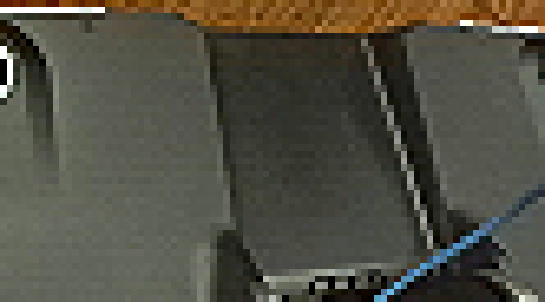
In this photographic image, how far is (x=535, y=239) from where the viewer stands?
547mm

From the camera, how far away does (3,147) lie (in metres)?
0.40

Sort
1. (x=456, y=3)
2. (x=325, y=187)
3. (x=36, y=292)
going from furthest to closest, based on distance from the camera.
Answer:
(x=456, y=3) → (x=325, y=187) → (x=36, y=292)

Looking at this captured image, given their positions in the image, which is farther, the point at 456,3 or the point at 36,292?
the point at 456,3

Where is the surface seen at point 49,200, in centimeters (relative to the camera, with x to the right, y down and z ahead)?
(-14.9, 3.3, 39.5)

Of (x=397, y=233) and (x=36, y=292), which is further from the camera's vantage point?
(x=397, y=233)

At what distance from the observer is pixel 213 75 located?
0.50 m

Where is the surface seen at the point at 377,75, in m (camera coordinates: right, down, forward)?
(0.099, -0.070, 0.572)

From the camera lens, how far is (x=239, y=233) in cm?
44.5

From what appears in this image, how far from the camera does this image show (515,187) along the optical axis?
541 millimetres

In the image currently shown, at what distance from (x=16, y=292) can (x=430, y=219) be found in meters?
0.33

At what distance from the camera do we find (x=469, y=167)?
1.734ft

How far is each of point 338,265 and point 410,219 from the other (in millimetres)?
91

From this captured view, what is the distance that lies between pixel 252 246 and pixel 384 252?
120mm

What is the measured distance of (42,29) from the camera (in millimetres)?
433

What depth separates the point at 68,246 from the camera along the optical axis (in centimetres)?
38.8

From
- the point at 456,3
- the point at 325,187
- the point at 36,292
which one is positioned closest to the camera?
the point at 36,292

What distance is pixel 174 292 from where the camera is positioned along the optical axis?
1.294ft

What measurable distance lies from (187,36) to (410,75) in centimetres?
20.4

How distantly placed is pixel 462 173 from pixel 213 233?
0.775 feet

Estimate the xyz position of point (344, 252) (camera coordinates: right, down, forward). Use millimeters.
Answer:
(58, 83, 476)

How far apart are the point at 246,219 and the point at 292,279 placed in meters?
0.06

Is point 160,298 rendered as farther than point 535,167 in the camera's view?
No
